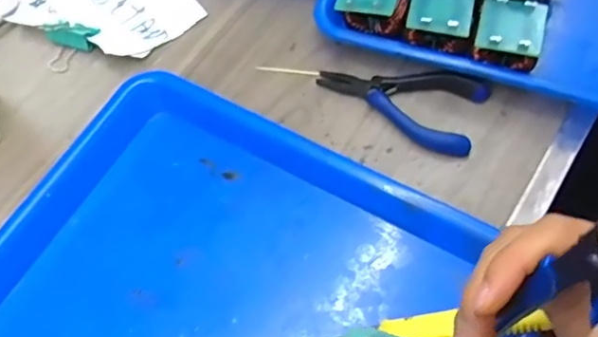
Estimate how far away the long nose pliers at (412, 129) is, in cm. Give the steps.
Opposite edges: (318, 85), (467, 137)
Real size across the line of sight ~ 11.8 cm
Size in the image = sqrt((467 - 318)**2 + (137 - 85)**2) = 158 px
Focal length ~ 550 px
Distance from the camera = focal length * real size / size in the image = 550 * 11.8 / 158 = 41.1 cm
